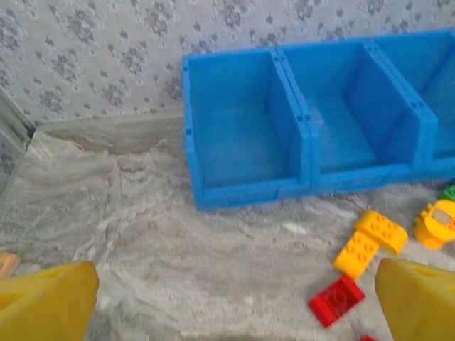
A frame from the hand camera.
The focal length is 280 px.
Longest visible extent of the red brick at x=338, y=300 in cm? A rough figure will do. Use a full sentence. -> The overall length of the red brick at x=338, y=300 works out to 6 centimetres.
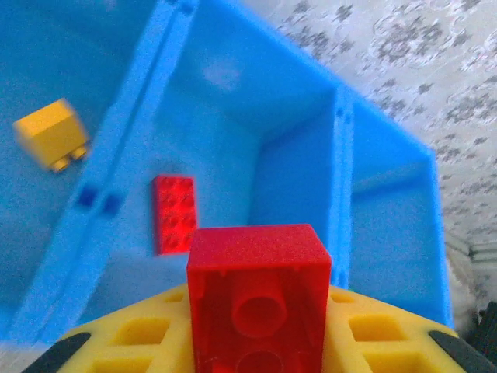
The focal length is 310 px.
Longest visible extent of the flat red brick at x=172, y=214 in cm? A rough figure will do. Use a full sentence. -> The overall length of the flat red brick at x=172, y=214 works out to 6 centimetres.
